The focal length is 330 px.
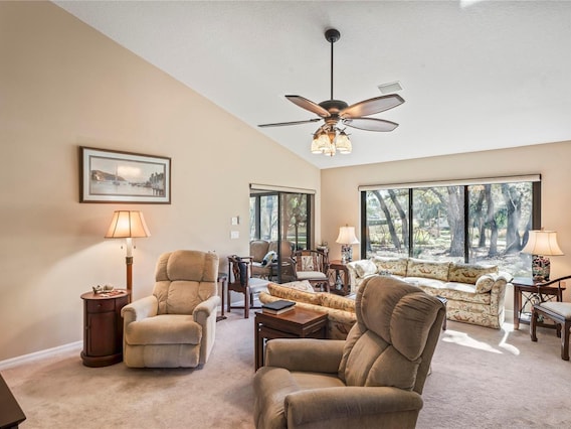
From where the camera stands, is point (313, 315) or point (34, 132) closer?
point (313, 315)

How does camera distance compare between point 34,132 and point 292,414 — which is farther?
point 34,132

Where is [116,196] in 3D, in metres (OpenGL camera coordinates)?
(-2.04, 0.21, -4.05)

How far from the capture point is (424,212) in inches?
232

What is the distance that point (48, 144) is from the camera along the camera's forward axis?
3541 mm

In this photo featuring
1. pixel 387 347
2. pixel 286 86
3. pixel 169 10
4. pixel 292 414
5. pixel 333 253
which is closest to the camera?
pixel 292 414

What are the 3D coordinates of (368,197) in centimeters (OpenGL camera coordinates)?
(164, 33, -659)

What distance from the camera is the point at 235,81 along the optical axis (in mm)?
4339

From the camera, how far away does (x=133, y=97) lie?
165 inches

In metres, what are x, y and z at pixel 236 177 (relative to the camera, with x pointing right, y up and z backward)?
(-0.78, 0.59, -5.39)

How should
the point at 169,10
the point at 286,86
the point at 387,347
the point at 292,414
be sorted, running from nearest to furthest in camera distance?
1. the point at 292,414
2. the point at 387,347
3. the point at 169,10
4. the point at 286,86

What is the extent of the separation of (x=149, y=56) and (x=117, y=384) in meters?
3.68

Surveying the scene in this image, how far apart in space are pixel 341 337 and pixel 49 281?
3091 mm

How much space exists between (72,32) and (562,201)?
641 cm

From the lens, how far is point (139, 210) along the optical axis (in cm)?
426

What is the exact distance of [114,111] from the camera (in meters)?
4.02

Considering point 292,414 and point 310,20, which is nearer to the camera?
point 292,414

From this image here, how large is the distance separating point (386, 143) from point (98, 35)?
4.18m

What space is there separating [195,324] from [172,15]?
307 cm

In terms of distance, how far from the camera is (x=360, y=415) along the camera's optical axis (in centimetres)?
165

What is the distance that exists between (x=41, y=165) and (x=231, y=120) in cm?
265

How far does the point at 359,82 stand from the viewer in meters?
3.80

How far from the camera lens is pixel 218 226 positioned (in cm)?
515
